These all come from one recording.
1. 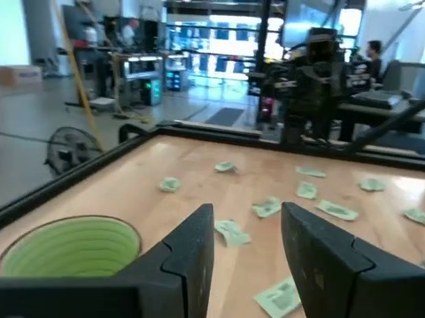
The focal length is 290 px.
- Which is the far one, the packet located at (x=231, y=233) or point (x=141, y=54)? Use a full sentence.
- Of the pair the packet located at (x=231, y=233) and point (x=141, y=54), the one farther out is point (x=141, y=54).
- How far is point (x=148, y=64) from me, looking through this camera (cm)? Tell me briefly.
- The distance between the lens and point (x=148, y=64) is 547.2 cm.
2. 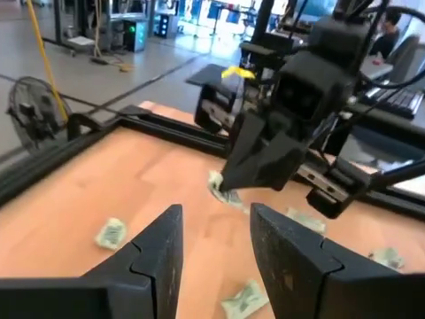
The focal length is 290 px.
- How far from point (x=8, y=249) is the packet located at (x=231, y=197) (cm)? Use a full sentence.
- The 3D distance between the packet located at (x=231, y=197) and point (x=8, y=249) comes to 26.4 cm.
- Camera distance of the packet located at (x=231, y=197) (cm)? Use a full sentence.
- From the lens, the packet located at (x=231, y=197) is about 24.9 cm away.
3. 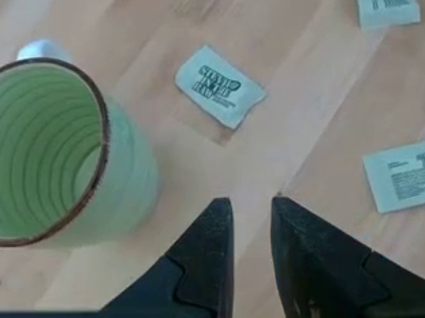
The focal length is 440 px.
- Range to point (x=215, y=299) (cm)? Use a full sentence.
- From the viewpoint of this photo, point (x=215, y=299) is 6.2 cm away.
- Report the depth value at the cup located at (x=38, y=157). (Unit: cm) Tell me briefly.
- The depth of the cup located at (x=38, y=157) is 25.9 cm.
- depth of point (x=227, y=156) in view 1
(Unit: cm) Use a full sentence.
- The estimated depth of point (x=227, y=156) in view 1 from the camera is 67.7 cm.
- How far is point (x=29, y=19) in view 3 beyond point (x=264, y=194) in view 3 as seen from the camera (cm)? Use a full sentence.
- Along the optical axis, point (x=29, y=19) in view 3 is offset behind point (x=264, y=194) in view 3 by 7.7 cm.
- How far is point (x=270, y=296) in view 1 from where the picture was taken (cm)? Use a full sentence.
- The distance from the camera to point (x=270, y=296) in view 1 is 29.0 cm.
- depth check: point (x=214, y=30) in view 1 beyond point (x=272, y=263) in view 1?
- Yes
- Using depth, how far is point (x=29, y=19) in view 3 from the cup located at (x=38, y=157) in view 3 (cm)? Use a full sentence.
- As the crow flies, point (x=29, y=19) in view 3 to the cup located at (x=38, y=157) in view 3 is 14.7 cm.
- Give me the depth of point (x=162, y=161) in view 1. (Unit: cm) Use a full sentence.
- The distance from the camera to point (x=162, y=161) in view 1 is 62.2 cm.
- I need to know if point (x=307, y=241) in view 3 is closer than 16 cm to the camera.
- Yes
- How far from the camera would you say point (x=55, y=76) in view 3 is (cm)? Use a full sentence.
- From where the picture was taken, point (x=55, y=76) in view 3 is about 21.1 cm away.
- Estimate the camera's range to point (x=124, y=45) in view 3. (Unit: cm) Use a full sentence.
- The distance between the lens and point (x=124, y=45) in view 3 is 31.8 cm.
